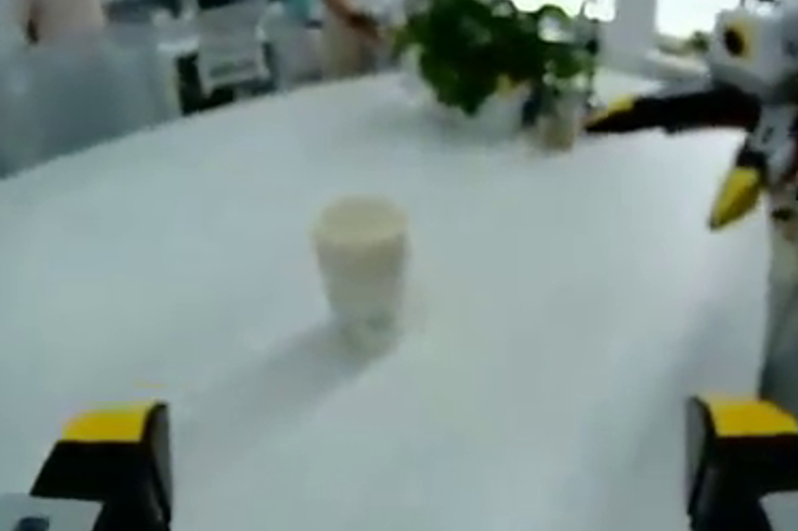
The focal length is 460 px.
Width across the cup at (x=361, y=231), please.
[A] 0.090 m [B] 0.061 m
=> B
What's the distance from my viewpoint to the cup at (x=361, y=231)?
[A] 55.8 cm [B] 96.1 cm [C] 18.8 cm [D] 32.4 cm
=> D
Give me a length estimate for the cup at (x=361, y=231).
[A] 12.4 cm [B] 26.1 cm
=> A
